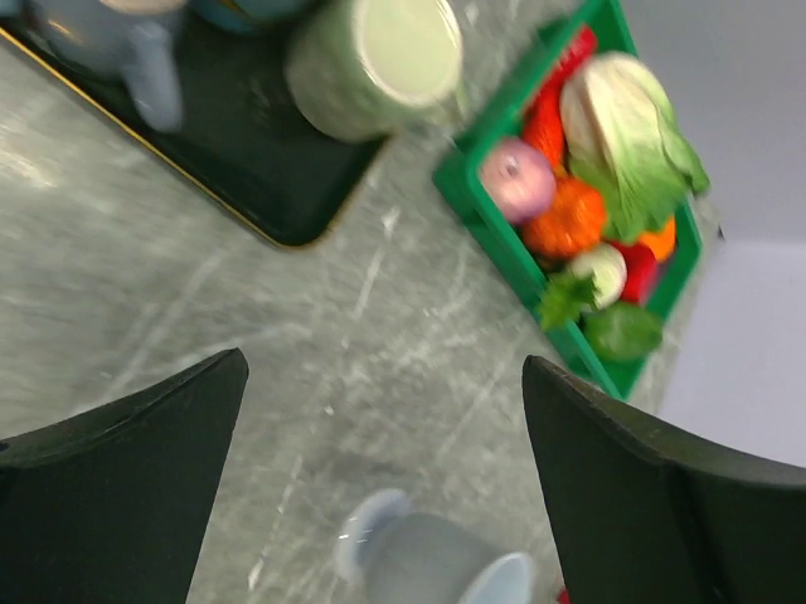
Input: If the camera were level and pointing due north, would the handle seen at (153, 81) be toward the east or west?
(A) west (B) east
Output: A
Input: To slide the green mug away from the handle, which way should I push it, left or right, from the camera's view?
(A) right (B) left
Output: A
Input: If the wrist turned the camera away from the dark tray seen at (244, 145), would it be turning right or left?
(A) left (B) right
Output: B
